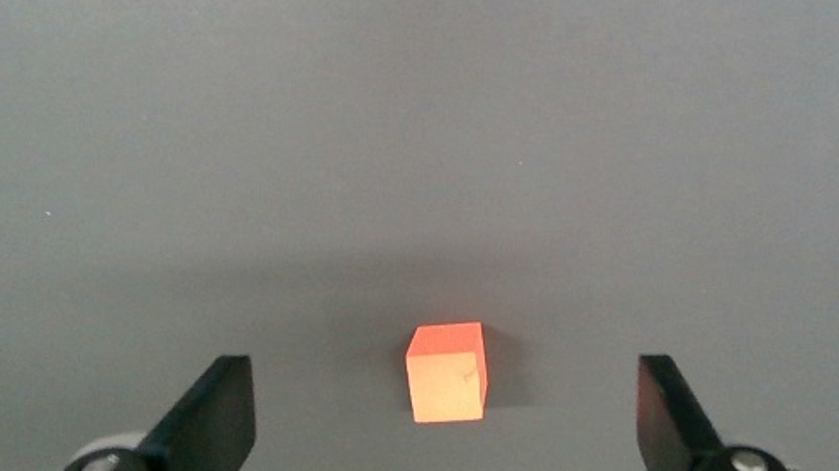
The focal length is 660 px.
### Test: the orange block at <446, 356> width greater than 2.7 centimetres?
Yes

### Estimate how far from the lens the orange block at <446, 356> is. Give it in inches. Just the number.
22.2

